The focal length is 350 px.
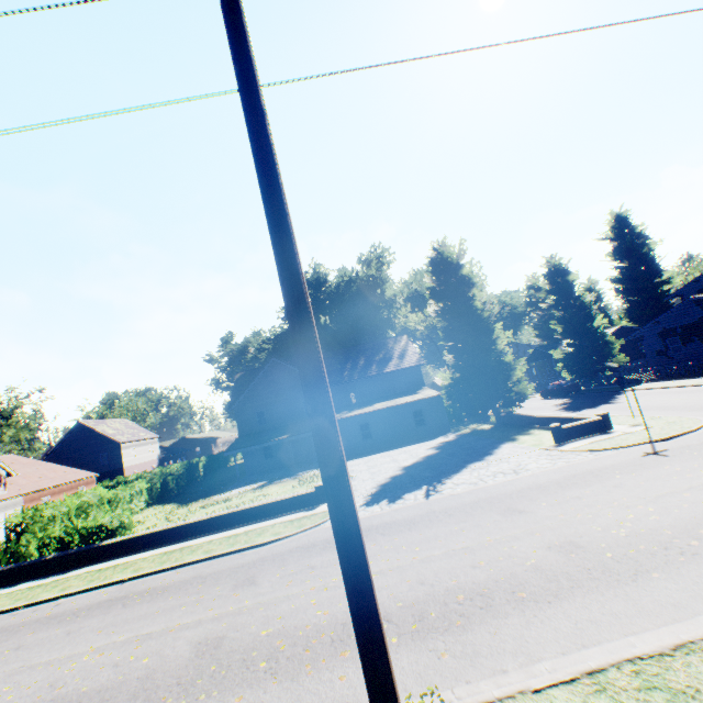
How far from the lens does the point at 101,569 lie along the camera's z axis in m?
14.4

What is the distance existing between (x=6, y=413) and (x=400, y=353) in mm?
52053

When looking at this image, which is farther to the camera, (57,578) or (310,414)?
(57,578)

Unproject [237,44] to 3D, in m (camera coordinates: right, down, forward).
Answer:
(-1.04, -2.80, 3.21)

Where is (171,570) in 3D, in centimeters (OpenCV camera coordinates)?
(-645, 787, 1262)

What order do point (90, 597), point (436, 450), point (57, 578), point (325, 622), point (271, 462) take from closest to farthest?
point (325, 622) < point (90, 597) < point (57, 578) < point (436, 450) < point (271, 462)

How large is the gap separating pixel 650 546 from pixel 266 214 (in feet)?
31.1

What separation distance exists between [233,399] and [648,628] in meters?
36.9

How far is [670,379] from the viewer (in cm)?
3030

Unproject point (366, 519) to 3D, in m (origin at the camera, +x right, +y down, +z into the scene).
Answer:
(0.55, 6.21, 13.04)

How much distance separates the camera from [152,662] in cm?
725

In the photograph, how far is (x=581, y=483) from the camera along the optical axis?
1140 cm

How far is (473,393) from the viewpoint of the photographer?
2672 cm

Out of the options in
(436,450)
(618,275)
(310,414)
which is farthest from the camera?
(618,275)

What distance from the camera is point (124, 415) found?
73812mm

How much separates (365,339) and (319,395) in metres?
44.0

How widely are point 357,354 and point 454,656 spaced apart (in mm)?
36329

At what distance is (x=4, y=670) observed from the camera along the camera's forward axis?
8367 millimetres

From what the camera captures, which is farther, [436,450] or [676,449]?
[436,450]

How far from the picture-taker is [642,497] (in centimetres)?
944

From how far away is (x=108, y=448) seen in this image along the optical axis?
50.1 meters

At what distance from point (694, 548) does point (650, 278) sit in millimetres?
65526

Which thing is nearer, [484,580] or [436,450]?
[484,580]
